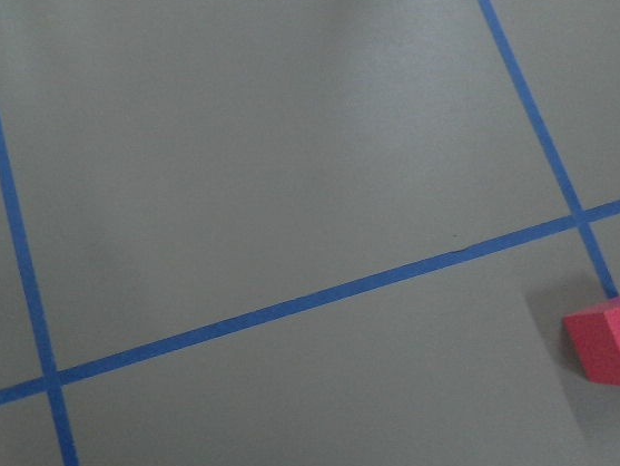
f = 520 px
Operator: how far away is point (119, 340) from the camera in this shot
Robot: 0.364 meters
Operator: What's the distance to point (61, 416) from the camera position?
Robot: 0.353 meters
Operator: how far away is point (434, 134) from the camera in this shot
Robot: 0.403 meters
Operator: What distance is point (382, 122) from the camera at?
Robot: 0.404 meters
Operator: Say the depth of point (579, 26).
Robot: 0.426 meters
